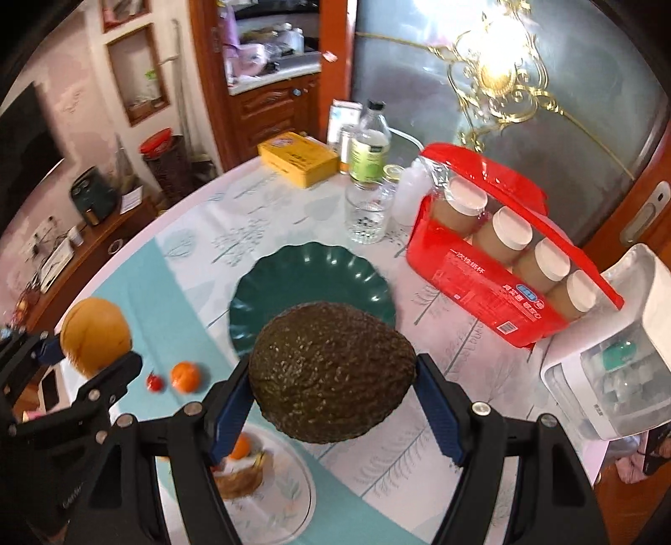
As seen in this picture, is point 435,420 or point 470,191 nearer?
point 435,420

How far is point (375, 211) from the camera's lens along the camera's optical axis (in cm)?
38.8

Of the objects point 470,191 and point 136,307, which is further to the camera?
point 136,307

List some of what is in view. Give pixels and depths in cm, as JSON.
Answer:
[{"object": "avocado", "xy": [333, 370], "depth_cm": 8.1}]

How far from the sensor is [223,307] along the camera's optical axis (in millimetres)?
381

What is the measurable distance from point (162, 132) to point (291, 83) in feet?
2.544

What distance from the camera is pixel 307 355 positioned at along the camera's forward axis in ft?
0.273

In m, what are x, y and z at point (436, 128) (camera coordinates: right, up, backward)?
(0.203, 0.325, -0.418)

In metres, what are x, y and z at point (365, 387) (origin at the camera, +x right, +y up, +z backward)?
(0.010, -0.033, -0.081)

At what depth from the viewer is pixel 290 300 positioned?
386 millimetres

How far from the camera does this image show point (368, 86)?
17.47 inches

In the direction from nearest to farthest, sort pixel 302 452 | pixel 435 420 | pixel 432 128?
pixel 435 420 < pixel 302 452 < pixel 432 128

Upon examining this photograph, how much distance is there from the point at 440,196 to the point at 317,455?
36.3 cm

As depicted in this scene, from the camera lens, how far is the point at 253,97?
101.9 cm

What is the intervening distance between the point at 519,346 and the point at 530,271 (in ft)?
0.605

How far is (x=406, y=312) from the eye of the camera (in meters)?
0.391

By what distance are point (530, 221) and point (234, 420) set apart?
31.8cm

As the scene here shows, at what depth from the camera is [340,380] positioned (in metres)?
0.080
